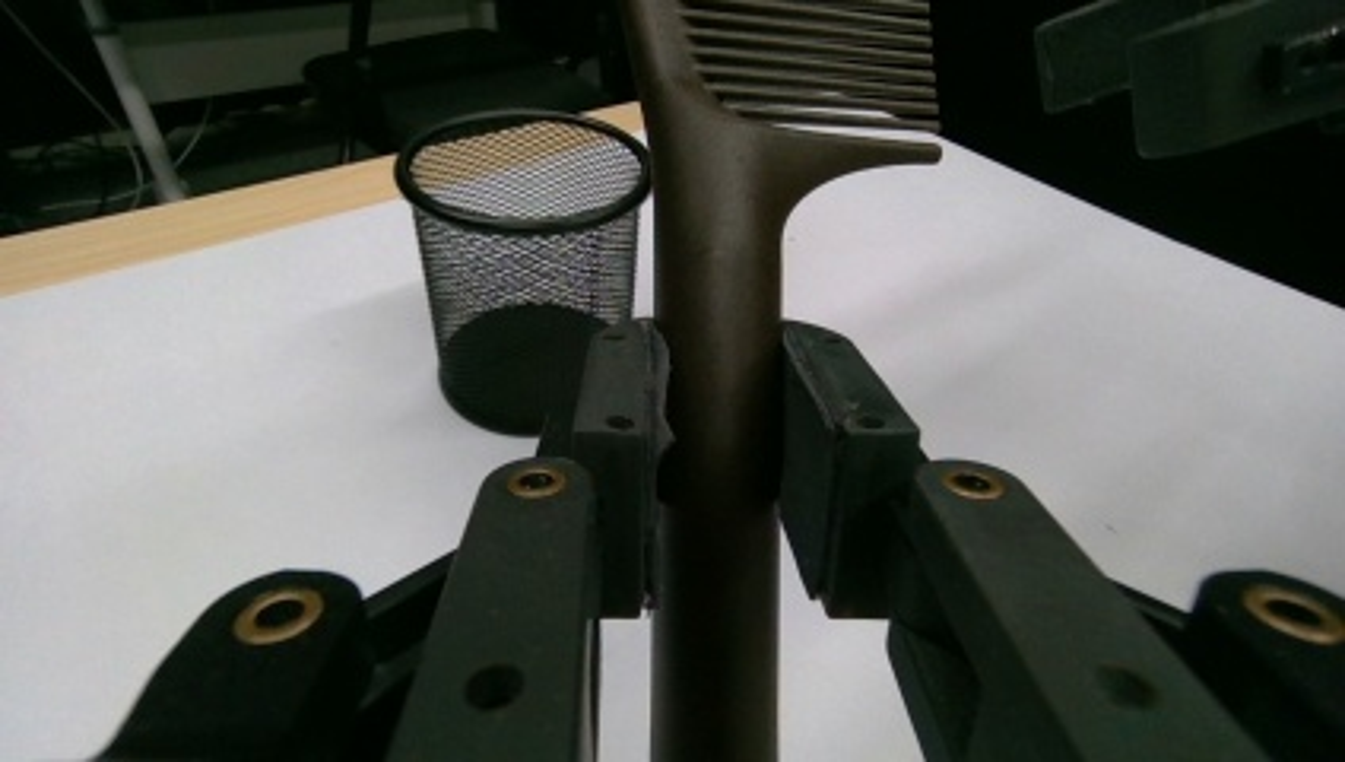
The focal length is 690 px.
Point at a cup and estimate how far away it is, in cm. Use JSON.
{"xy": [521, 182], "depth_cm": 28.1}
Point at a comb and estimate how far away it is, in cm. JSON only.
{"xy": [759, 71], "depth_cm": 9.4}
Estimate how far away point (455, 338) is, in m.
0.257
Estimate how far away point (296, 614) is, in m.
0.060
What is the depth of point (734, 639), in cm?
8.8
